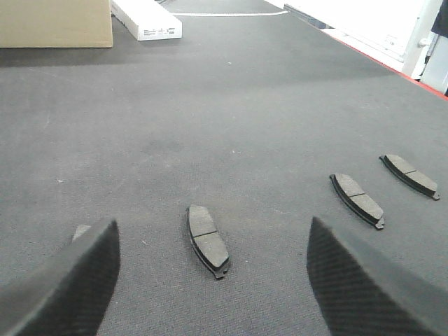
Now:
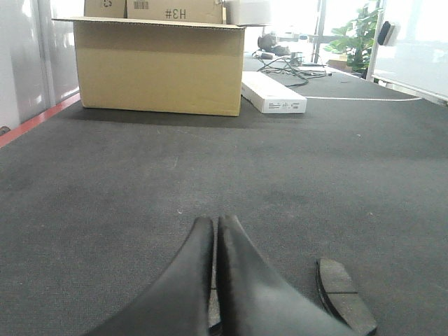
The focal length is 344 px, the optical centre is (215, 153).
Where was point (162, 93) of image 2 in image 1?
[17, 26]
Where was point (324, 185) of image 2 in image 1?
[197, 126]
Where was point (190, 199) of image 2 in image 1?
[69, 163]
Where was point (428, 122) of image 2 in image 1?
[290, 42]
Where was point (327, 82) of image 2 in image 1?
out of view
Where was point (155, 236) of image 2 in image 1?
[38, 212]
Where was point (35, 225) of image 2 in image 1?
out of view
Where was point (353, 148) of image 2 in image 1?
[224, 79]
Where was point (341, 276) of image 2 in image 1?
[205, 219]
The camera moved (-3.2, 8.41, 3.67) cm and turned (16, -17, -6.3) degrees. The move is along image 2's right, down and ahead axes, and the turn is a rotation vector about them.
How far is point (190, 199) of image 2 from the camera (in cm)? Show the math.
Match in image 1: (69, 163)
Lens distortion: small
Without the rotation = (69, 163) rotated by (-16, 17, 6.3) degrees = (170, 248)
Disparity in y = 248 - 199 = 49 px
Pixels from centre = 248 - 153 = 95 px
Depth = (focal length * move down - pixels from centre * move ahead) / disparity = (344 * 8.41 - 95 * 3.67) / 49 = (2893.04 - 348.65) / 49 = 2544.39 / 49 = 51.9 cm
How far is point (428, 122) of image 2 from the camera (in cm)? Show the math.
Match in image 1: (290, 42)
Lens distortion: small
Without the rotation = (290, 42) rotated by (-16, 17, 6.3) degrees = (409, 150)
Disparity in y = 150 - 122 = 28 px
Pixels from centre = 150 - 153 = -3 px
Depth = (focal length * move down - pixels from centre * move ahead) / disparity = (344 * 8.41 - (-3) * 3.67) / 28 = (2893.04 - (-11.01)) / 28 = 2904.05 / 28 = 103.7 cm
